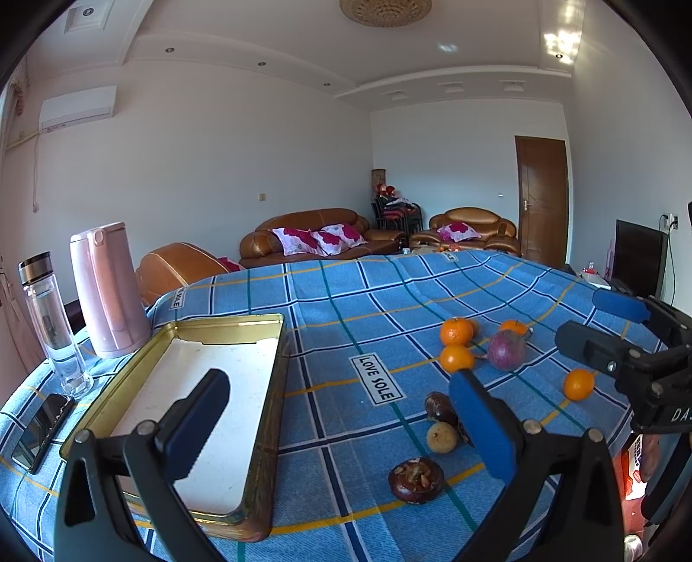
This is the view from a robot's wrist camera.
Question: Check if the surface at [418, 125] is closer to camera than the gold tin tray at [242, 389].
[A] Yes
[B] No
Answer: B

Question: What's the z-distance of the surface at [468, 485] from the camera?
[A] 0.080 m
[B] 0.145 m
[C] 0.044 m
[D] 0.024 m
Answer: B

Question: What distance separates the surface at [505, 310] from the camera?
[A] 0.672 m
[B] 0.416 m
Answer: B

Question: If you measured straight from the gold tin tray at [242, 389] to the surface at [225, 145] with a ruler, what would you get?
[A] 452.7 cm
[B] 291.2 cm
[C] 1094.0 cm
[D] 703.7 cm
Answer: B

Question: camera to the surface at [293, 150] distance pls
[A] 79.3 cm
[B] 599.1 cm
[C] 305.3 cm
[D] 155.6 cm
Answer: C

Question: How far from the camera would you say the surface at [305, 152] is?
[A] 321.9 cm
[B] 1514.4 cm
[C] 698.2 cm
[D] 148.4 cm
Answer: A

